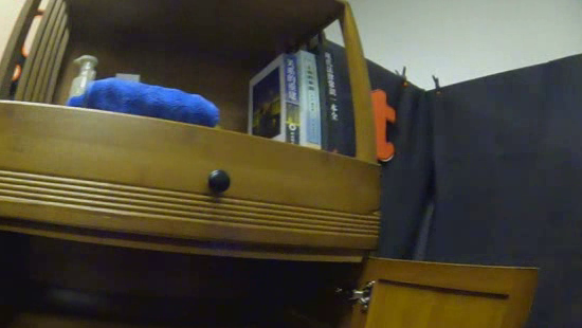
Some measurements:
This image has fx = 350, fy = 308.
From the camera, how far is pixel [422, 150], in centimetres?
around 130 cm

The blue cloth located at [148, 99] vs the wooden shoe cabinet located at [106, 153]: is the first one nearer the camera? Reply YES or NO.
NO

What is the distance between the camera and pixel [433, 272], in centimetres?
around 37 cm

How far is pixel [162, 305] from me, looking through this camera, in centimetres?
around 60 cm

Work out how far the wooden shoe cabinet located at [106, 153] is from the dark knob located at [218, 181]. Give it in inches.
around 5 in

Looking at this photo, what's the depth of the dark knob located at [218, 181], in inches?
around 14 in

